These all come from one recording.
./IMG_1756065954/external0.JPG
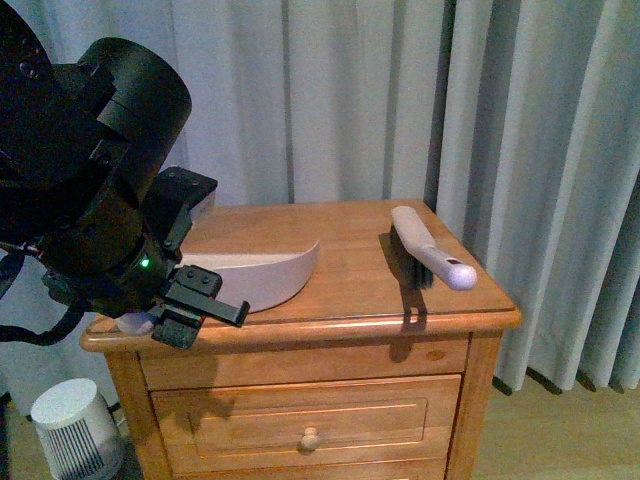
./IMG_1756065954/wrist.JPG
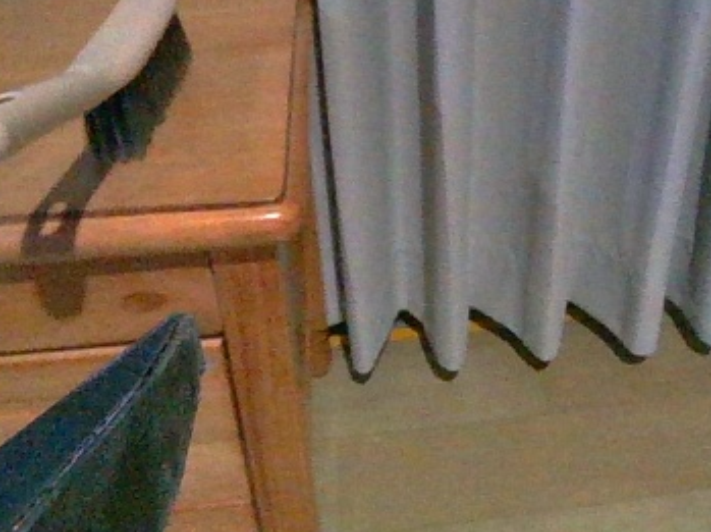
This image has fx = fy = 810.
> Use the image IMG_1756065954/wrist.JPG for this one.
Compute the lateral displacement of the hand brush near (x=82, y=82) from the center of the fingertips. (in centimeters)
20.5 cm to the left, roughly.
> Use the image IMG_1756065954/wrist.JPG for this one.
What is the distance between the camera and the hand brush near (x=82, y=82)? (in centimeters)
Looks like 42.1 cm.
